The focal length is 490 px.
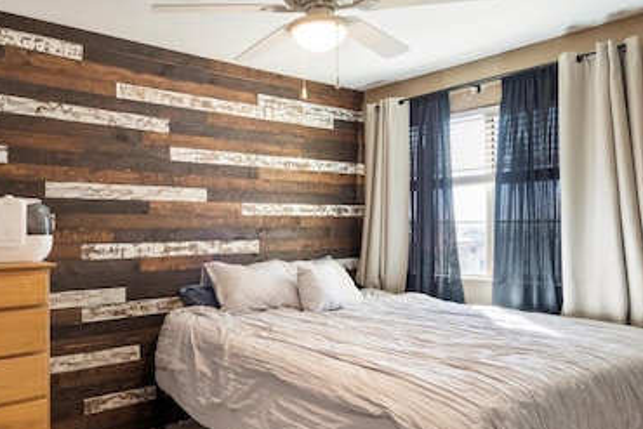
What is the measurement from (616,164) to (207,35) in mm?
2410

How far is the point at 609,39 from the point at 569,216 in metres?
1.02

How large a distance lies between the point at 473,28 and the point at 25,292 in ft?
9.28

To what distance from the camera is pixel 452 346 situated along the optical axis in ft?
7.08

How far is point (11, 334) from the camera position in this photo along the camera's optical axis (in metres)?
2.04

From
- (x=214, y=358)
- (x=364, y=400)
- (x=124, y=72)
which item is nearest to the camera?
(x=364, y=400)

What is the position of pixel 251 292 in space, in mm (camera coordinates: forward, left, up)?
(2968, 442, -480)

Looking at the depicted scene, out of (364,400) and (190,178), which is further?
(190,178)

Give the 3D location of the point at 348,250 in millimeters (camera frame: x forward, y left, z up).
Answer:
(4193, -204, -312)

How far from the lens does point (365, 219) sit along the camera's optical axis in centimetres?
411

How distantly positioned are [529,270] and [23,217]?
2.88 meters

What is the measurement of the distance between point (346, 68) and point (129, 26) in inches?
62.5

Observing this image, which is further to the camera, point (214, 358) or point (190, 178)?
point (190, 178)

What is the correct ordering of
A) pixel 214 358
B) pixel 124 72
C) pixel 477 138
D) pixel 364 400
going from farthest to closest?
pixel 477 138
pixel 124 72
pixel 214 358
pixel 364 400

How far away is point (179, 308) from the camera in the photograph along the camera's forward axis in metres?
3.09

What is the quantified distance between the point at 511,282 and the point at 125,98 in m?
2.69

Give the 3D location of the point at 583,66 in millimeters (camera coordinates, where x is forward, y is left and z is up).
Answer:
(3023, -1469, 839)

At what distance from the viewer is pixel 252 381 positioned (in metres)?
2.11

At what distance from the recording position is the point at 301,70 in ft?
12.2

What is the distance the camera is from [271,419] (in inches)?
77.8

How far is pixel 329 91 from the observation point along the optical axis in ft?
13.5

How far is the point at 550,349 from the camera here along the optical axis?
6.84ft

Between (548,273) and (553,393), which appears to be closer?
(553,393)
